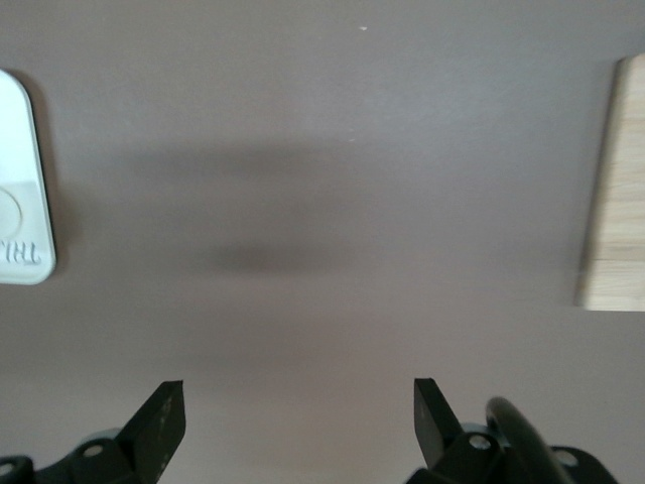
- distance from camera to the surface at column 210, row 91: 37.2 cm
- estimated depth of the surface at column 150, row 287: 43.1 cm
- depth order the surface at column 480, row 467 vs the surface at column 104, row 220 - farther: The surface at column 104, row 220
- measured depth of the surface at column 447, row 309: 41.7 cm
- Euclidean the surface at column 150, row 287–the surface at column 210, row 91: 22.0 cm
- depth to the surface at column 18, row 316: 45.1 cm
